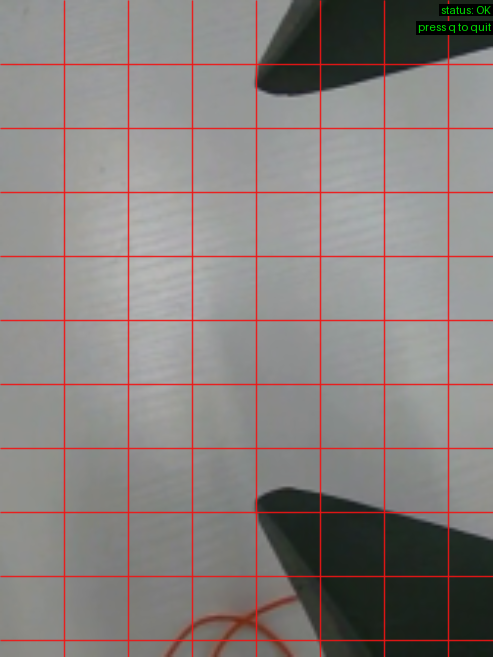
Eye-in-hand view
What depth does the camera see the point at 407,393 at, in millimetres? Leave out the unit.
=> 271
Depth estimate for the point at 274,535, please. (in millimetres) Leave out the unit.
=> 136
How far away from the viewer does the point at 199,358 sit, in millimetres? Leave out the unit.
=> 264
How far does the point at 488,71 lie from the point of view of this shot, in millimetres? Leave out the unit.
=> 306
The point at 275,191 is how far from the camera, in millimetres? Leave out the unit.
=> 282
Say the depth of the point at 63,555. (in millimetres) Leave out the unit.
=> 244
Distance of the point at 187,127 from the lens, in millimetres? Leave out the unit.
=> 283
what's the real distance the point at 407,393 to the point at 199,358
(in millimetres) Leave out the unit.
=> 82
